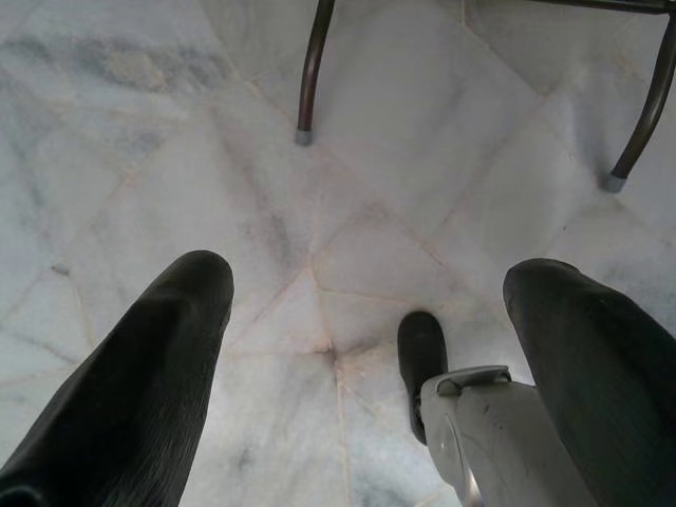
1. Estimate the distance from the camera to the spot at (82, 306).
66.1 centimetres from the camera.
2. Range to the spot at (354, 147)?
Roughly 64.2 centimetres.
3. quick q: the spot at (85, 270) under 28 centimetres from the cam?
No.
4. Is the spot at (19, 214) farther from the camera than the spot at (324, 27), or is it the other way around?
I think the spot at (19, 214).
